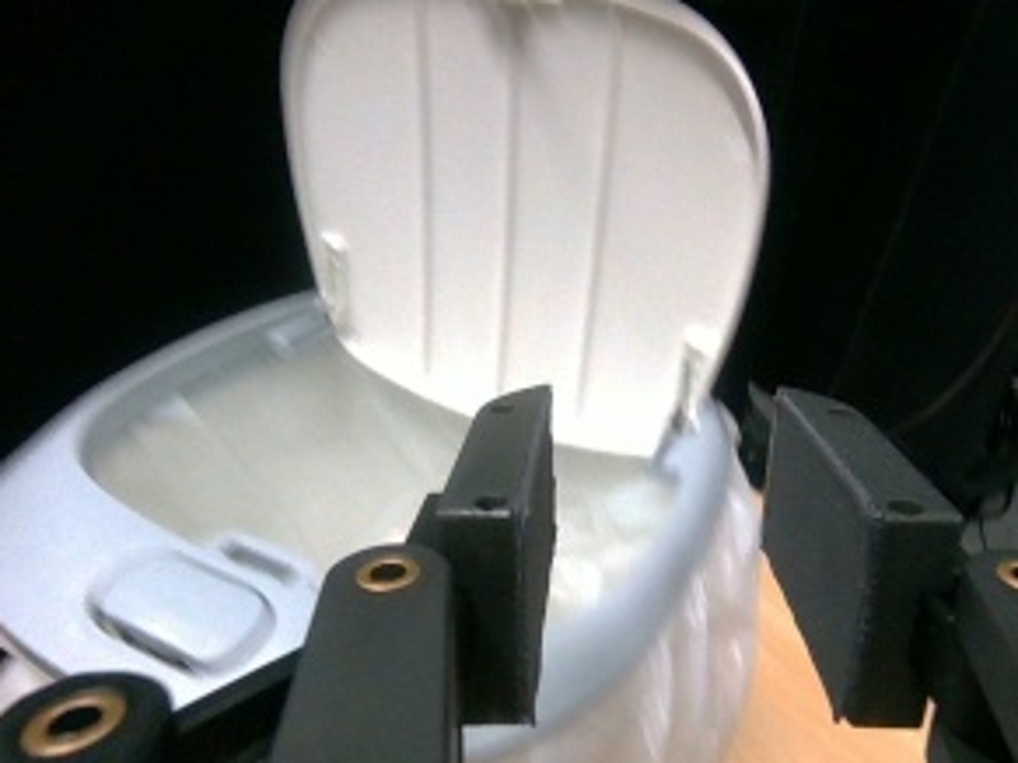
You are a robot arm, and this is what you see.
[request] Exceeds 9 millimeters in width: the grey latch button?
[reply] yep
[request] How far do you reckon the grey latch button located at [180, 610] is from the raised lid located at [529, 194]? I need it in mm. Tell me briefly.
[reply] approx 158 millimeters
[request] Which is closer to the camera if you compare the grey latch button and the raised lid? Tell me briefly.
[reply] Going with the grey latch button.
